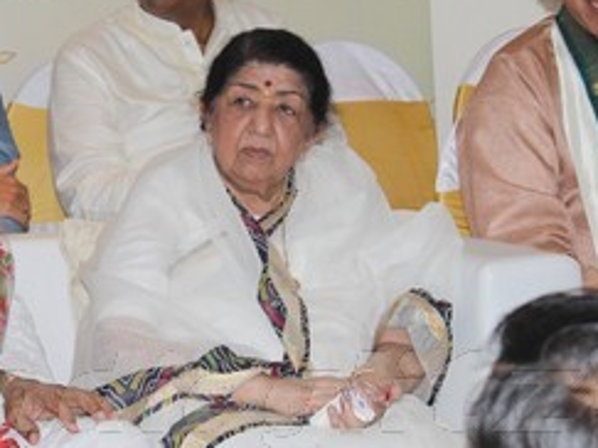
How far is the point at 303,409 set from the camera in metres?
4.22

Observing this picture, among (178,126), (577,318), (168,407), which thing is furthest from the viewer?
(178,126)

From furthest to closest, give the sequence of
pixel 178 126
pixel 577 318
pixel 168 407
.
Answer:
pixel 178 126, pixel 168 407, pixel 577 318

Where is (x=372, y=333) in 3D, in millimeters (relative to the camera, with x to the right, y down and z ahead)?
(164, 244, 4581)

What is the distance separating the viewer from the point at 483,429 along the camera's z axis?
2.12m

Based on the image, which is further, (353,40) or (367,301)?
(353,40)

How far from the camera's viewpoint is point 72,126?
515 centimetres

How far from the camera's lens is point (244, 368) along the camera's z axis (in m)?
4.32

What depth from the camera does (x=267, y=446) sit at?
4.08 m

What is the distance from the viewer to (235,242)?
177 inches

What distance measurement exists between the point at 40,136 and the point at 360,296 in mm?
1335

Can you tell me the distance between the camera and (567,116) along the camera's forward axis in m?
4.93

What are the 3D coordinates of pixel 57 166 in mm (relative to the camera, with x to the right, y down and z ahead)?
(-613, -147, 5168)

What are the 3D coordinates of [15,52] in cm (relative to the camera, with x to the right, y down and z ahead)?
(-85, -51, 606)

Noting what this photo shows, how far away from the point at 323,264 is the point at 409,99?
141 centimetres

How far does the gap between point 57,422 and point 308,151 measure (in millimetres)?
983

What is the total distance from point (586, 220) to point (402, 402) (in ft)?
2.48

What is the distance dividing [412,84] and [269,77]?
1494 mm

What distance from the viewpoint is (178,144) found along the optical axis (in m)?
5.29

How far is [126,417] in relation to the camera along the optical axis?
4.25 m

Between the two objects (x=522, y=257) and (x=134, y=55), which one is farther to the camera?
(x=134, y=55)

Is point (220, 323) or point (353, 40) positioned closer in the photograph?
point (220, 323)

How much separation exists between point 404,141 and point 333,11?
2.34 feet
